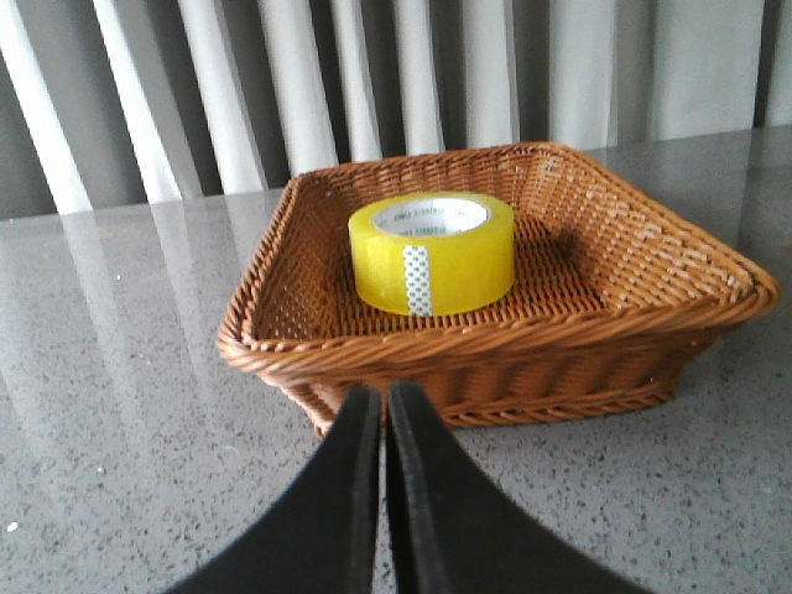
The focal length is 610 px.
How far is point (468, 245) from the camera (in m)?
0.368
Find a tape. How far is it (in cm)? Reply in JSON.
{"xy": [432, 251], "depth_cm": 36.6}
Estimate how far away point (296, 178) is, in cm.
52.6
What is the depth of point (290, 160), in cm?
78.4
